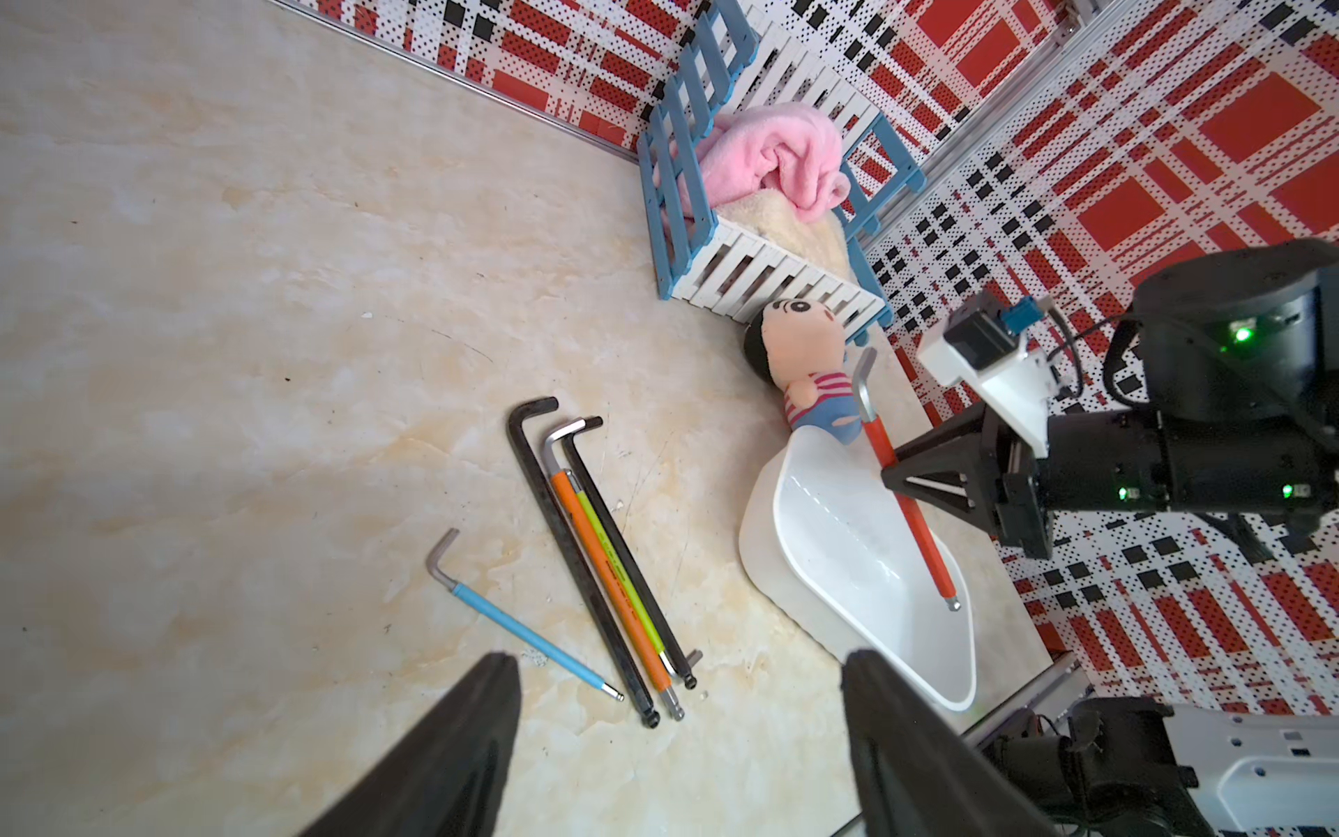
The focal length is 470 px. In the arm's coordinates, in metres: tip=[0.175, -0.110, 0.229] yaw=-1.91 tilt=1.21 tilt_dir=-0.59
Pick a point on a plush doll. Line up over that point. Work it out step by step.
Plush doll: pixel (792, 335)
Going straight down, the gripper lands at: (439, 754)
Offset right in the picture ≈ 0.239 m
Offset up in the picture ≈ 0.351 m
Picture right, in the arm's axes = (cos(yaw), sin(yaw)) = (cos(-1.91), sin(-1.91)) = (-0.333, -0.943)
Picture up, in the arm's axes = (-sin(yaw), cos(yaw)) = (0.943, -0.333)
Move = offset right * picture right + offset up * picture up = 0.239 * (-0.333, -0.943) + 0.351 * (0.943, -0.333) = (0.251, -0.342) m
Goal = tip + move = (0.175, -0.110) + (0.251, -0.342) = (0.426, -0.452) m
Distance to move = sqrt(0.251^2 + (-0.342)^2) = 0.424 m
Lined up before moving (within 0.02 m)? 0.424 >= 0.02, so no
